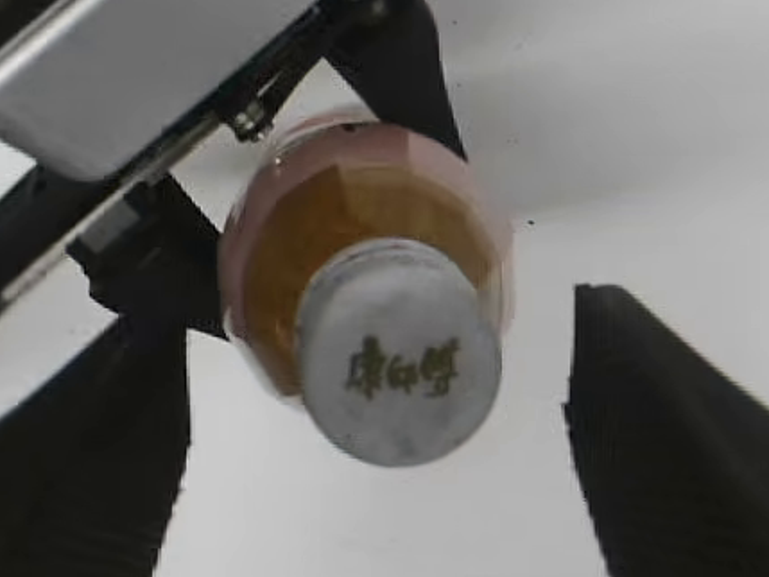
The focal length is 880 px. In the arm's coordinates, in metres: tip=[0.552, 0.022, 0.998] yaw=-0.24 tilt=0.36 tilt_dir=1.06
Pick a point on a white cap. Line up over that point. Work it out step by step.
White cap: pixel (400, 353)
Where the gripper would land: (386, 356)
Error right in the image ≈ 0.000 m
Error up in the image ≈ 0.006 m
Image right, in the arm's axes = (cos(yaw), sin(yaw)) = (cos(-0.24), sin(-0.24)) = (0.971, -0.238)
Image up, in the arm's axes = (-sin(yaw), cos(yaw)) = (0.238, 0.971)
Move = error right × image right + error up × image up = 0.000 × (0.971, -0.238) + 0.006 × (0.238, 0.971) = (0.001, 0.006) m
Goal = tip + move = (0.552, 0.022) + (0.001, 0.006) = (0.553, 0.028) m
Length of the move = √(0.001² + 0.006²) = 0.006 m
Lined up already (within 0.02 m)? 0.006 < 0.02, so yes
